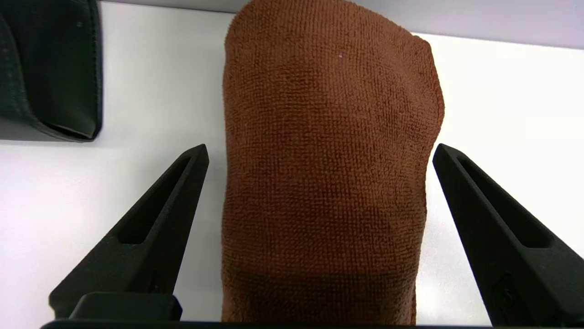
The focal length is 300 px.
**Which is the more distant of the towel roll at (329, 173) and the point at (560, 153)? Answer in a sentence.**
Between the towel roll at (329, 173) and the point at (560, 153), the one lying at greater depth is the point at (560, 153).

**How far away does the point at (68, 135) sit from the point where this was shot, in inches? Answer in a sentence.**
The camera is separated from the point at (68, 135) by 5.1 in.

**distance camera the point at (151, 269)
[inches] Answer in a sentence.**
The distance from the camera to the point at (151, 269) is 2.8 in.

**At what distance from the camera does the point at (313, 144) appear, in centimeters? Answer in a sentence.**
Looking through the camera, the point at (313, 144) is about 8.6 cm away.

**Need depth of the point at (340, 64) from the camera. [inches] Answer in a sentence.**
The point at (340, 64) is at a depth of 3.6 in.

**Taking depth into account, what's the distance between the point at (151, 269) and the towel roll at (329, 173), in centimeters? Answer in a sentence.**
The actual distance between the point at (151, 269) and the towel roll at (329, 173) is close to 5.2 cm.

